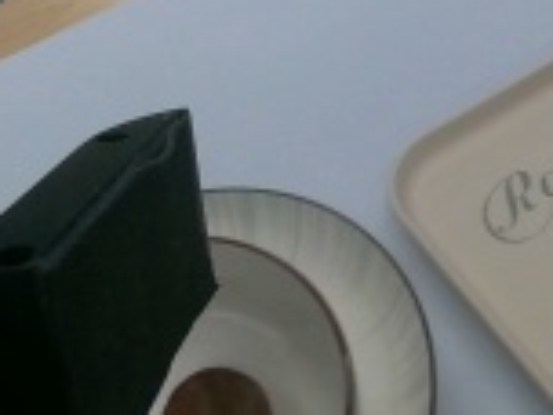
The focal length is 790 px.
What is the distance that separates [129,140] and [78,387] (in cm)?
3.3

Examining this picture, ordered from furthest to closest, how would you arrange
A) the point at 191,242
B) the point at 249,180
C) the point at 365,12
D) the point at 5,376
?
the point at 365,12 → the point at 249,180 → the point at 191,242 → the point at 5,376

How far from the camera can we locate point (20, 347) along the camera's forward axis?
8.0 centimetres

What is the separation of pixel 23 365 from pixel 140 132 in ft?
0.110

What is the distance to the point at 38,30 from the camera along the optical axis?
535 mm

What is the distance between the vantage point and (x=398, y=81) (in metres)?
0.389

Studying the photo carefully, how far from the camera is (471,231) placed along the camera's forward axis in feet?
1.042

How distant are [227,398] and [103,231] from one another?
0.183 meters

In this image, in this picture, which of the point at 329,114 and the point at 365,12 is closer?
the point at 329,114

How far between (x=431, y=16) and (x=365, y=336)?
205 millimetres

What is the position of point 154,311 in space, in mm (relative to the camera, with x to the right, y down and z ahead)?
(-13, 12, 97)

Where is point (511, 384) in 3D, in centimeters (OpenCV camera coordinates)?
(8.5, 6.4, 27.7)

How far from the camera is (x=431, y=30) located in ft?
1.332

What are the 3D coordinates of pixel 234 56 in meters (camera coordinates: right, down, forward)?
(-0.020, -0.082, 0.436)

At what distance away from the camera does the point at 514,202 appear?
0.320m

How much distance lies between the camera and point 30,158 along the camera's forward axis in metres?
0.427

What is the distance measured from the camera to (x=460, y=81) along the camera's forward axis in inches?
14.86

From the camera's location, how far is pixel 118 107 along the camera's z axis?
435 millimetres

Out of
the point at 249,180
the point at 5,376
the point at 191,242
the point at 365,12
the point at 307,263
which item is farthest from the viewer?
the point at 365,12

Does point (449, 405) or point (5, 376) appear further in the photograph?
point (449, 405)

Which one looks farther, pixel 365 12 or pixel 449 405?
pixel 365 12

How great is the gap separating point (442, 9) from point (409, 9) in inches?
0.72

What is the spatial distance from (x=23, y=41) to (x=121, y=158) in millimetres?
469
